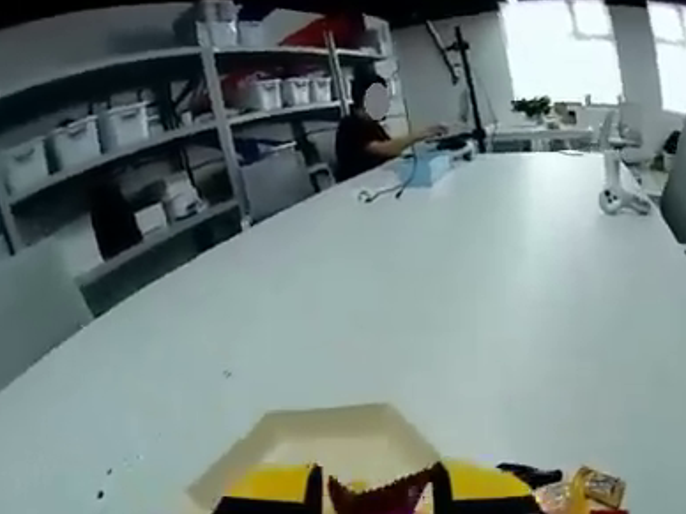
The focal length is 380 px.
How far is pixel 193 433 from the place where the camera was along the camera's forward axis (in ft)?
1.15

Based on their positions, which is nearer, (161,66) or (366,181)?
(366,181)

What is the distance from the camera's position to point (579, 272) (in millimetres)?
471

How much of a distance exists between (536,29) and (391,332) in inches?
221.55

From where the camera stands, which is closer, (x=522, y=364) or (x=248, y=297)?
(x=522, y=364)

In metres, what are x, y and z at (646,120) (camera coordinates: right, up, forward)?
(4.085, 2.062, 3.627)

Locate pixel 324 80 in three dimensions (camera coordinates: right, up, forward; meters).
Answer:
(-0.194, 1.637, 3.172)

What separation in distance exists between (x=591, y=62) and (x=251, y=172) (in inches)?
187.35

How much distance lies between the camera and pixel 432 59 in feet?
15.56

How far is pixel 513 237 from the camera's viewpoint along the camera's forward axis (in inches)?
25.48

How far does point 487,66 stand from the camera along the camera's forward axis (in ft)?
15.33

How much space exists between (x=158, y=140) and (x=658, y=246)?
2.24 m

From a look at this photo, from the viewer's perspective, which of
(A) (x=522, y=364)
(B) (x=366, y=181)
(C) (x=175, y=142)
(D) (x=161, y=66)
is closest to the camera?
(A) (x=522, y=364)

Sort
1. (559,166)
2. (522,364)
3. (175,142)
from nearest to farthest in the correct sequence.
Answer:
(522,364) → (559,166) → (175,142)

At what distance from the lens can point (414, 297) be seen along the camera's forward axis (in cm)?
52.4

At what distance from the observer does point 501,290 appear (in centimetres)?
48.1

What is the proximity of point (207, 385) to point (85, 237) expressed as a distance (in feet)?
6.38

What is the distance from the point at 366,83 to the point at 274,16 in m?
2.18

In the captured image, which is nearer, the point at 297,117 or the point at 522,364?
the point at 522,364

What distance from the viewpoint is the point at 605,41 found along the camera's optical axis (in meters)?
3.56

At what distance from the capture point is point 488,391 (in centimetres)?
31.5

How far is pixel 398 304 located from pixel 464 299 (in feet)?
0.30

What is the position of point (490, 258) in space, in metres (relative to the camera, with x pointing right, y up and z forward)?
(0.243, 0.001, 0.583)
